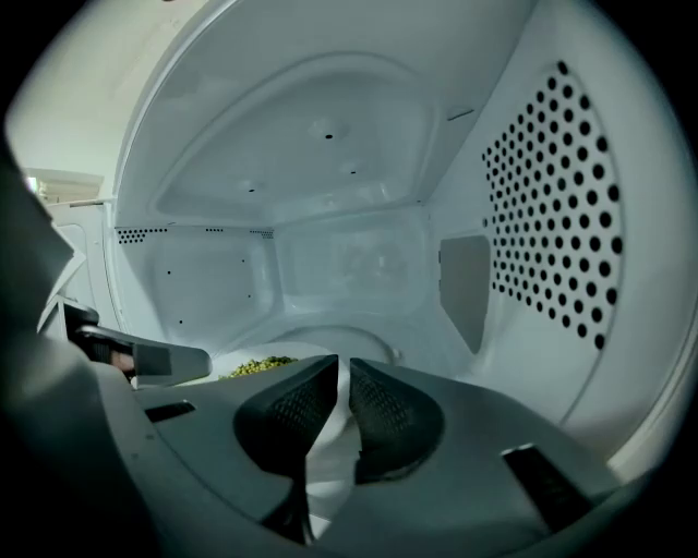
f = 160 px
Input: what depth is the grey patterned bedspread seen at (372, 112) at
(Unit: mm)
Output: This photo doesn't show any grey patterned bedspread.
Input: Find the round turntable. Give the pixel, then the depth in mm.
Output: (359, 336), 216mm
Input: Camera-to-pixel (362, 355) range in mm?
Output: 173mm
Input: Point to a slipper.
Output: There isn't a slipper in this view.
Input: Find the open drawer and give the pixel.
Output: I can't find the open drawer in this picture.
